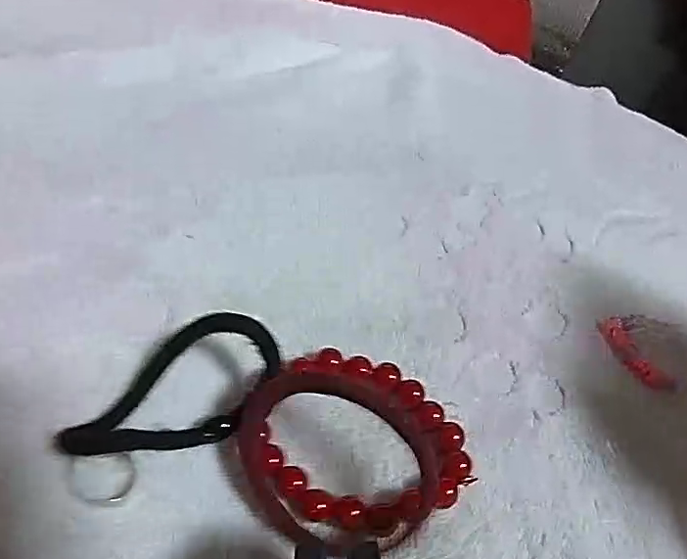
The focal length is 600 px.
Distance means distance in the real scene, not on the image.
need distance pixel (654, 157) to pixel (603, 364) Roughly 0.363 m.
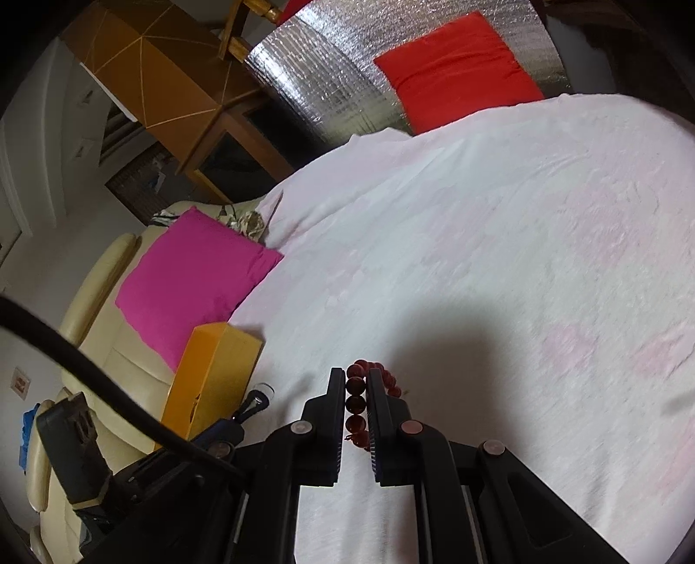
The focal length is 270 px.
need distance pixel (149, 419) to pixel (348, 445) Roughly 0.187 m.
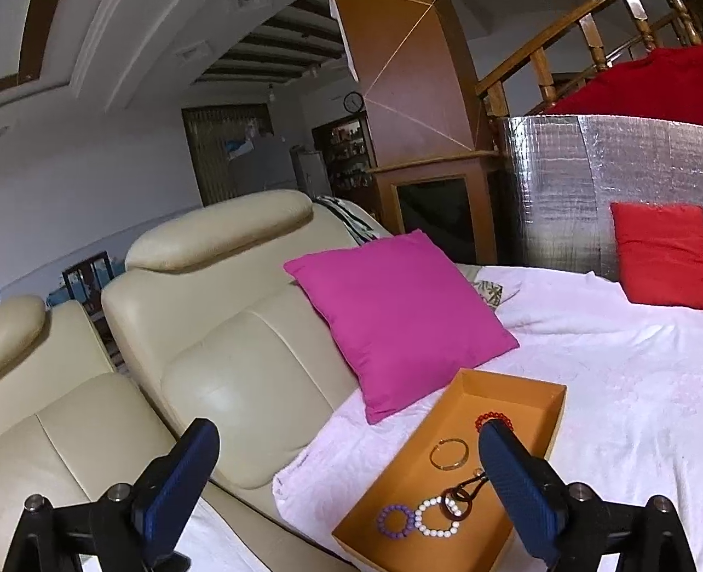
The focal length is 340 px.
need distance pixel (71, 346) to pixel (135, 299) Roughly 0.201 m.
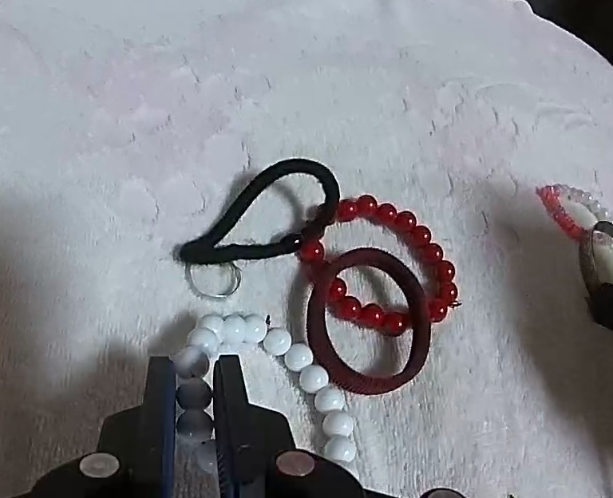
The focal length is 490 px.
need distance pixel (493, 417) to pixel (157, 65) Roughly 0.215 m.
